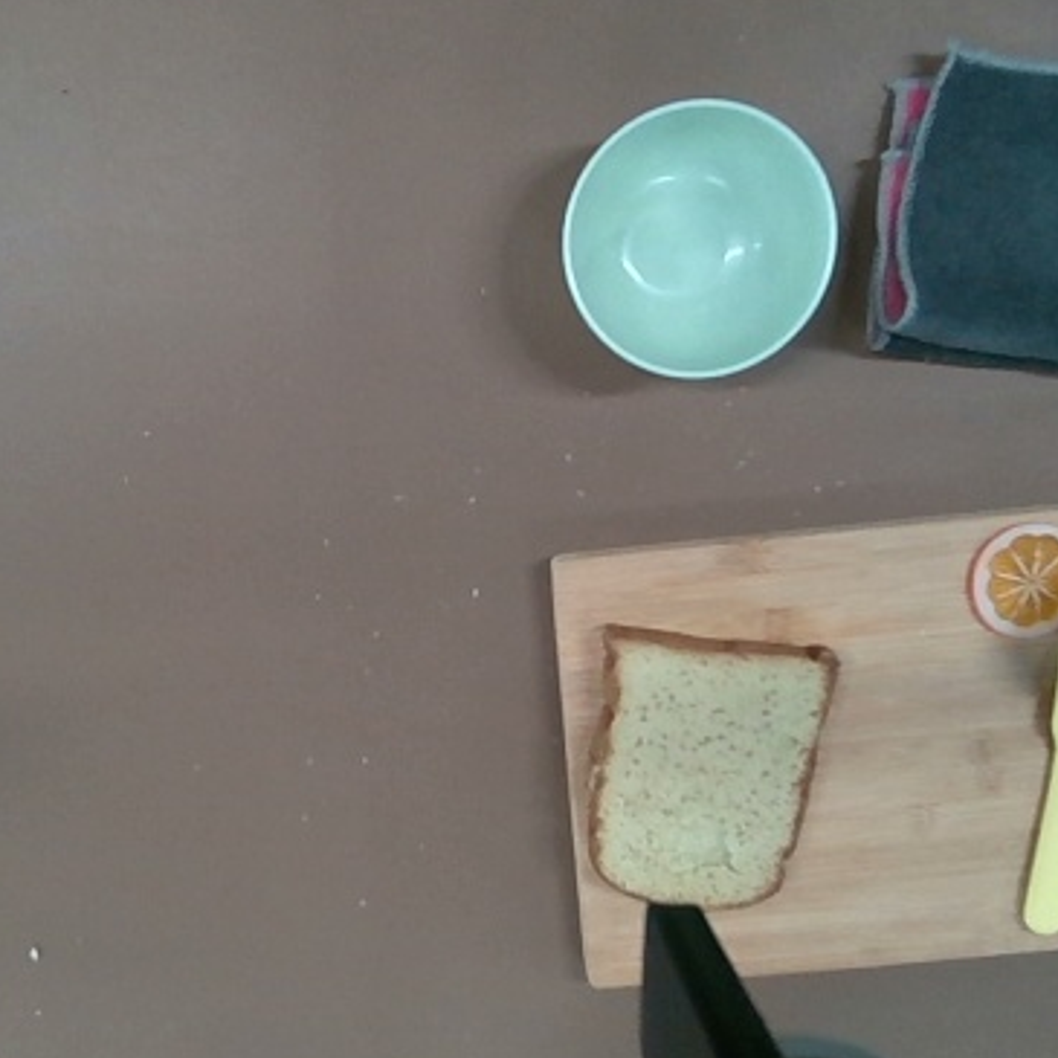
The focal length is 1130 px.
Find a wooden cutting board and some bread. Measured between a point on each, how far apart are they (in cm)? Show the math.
Wooden cutting board: at (908, 862), depth ≈ 58.3 cm
Bread: at (702, 760), depth ≈ 55.8 cm
Gap across the image ≈ 12.9 cm
Depth gap = 58.3 - 55.8 = 2.5 cm
Distance = √(gap across the image² + depth gap²) = √(12.9² + 2.5²) = 13.1 cm
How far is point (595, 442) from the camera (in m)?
0.56
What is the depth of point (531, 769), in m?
0.60
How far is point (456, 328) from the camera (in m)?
0.56
